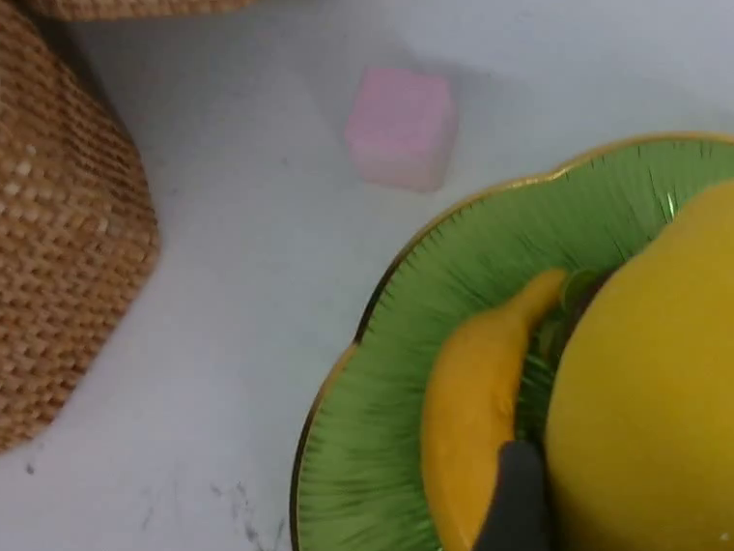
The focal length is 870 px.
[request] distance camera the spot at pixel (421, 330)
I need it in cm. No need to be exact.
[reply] 32 centimetres
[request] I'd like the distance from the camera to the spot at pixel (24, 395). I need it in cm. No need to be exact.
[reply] 34 centimetres
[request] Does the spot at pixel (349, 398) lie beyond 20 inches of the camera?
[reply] no
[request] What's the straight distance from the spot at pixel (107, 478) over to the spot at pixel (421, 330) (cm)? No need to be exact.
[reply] 14 centimetres
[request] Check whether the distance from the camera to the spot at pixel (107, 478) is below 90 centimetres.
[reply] yes
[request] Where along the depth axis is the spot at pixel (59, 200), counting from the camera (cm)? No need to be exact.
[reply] 31 centimetres
